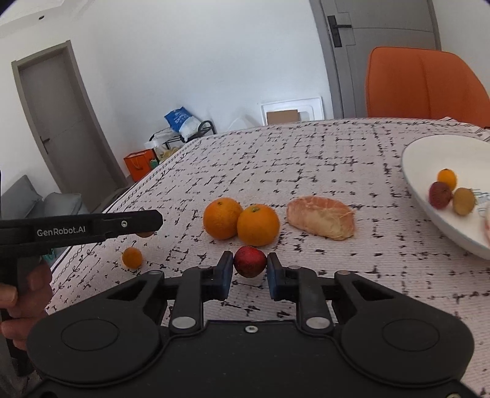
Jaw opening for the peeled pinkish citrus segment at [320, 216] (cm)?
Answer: approx. 3.5 cm
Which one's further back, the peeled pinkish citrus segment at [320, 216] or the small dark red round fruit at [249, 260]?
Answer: the peeled pinkish citrus segment
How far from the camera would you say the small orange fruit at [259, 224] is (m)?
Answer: approx. 0.193 m
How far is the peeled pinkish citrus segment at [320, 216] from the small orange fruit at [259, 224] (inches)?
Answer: approx. 2.2 in
